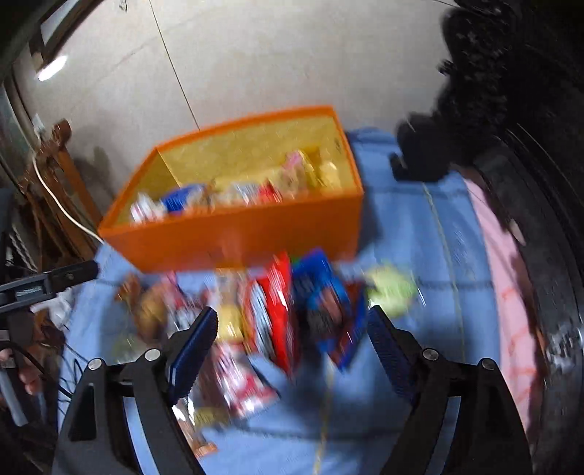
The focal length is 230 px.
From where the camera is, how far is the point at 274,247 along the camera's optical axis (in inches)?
9.60

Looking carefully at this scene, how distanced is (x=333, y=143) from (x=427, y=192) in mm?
176

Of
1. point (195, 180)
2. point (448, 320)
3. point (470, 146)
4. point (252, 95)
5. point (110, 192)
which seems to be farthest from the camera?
point (110, 192)

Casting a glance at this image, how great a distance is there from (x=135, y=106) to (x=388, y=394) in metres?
0.66

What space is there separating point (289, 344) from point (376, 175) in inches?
12.30

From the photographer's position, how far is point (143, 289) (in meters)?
0.30

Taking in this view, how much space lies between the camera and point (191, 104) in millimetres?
342

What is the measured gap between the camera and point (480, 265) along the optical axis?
228 millimetres

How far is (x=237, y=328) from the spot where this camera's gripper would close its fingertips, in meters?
0.10

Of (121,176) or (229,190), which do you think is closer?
(229,190)

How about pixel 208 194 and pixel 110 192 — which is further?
pixel 110 192

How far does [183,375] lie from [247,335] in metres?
0.13

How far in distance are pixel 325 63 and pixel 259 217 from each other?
28.8 centimetres

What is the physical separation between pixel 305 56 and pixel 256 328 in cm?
38.3

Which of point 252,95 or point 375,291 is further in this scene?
point 252,95

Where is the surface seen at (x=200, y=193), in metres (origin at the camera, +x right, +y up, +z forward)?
(-0.131, 0.078, 0.294)

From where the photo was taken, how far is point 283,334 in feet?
0.49

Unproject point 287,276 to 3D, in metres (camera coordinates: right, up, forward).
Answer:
(-0.005, -0.020, 0.161)

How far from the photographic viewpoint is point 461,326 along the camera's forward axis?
0.20 metres

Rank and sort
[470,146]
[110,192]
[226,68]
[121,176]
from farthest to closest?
[110,192], [121,176], [226,68], [470,146]

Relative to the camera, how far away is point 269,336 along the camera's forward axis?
15.9cm

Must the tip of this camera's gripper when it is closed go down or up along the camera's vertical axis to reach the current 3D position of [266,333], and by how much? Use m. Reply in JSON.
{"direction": "down", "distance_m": 0.027}

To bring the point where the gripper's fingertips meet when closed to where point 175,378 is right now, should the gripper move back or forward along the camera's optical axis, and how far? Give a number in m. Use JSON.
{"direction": "back", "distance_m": 0.067}

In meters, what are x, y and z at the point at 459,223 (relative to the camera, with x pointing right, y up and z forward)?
(0.251, 0.039, 0.272)

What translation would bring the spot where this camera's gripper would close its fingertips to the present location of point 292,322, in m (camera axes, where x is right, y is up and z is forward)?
(-0.002, -0.016, 0.028)

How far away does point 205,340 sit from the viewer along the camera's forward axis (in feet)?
0.30

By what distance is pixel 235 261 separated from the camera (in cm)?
26.8
